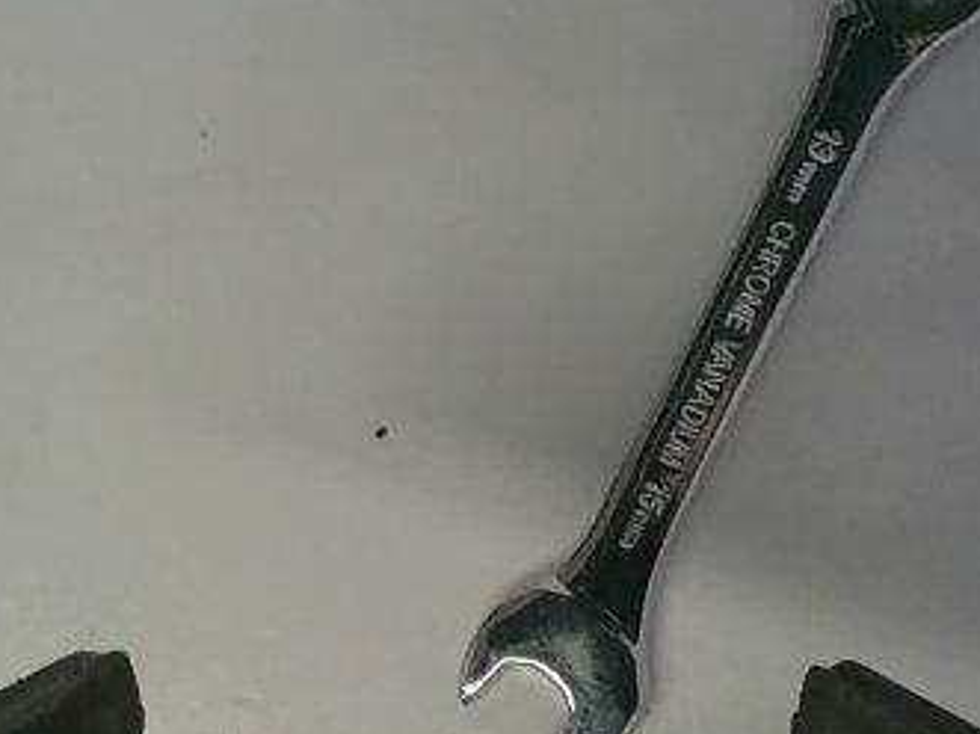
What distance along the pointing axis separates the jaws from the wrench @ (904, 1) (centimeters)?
9.7
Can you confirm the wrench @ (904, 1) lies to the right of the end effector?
yes
